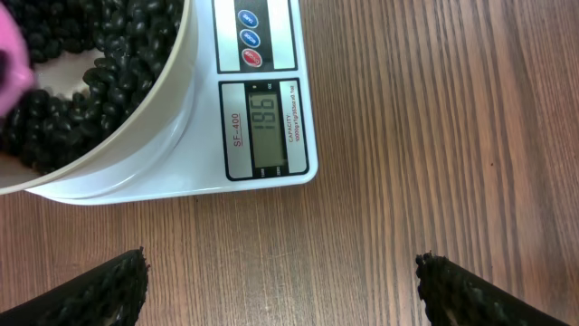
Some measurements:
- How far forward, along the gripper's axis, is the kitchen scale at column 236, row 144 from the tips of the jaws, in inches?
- about 4.4in
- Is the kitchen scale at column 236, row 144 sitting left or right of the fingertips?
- left
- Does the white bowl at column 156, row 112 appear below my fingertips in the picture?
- no
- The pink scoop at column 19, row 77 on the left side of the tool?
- yes
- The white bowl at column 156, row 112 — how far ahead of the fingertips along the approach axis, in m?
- about 0.053m
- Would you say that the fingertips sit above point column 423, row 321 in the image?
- yes
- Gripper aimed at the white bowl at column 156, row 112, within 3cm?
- no
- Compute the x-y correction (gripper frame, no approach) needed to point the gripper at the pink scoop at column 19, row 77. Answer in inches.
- left: 6.1in / up: 1.7in
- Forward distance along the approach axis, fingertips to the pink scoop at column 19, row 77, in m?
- about 0.100m
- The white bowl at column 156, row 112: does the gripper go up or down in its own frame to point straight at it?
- up
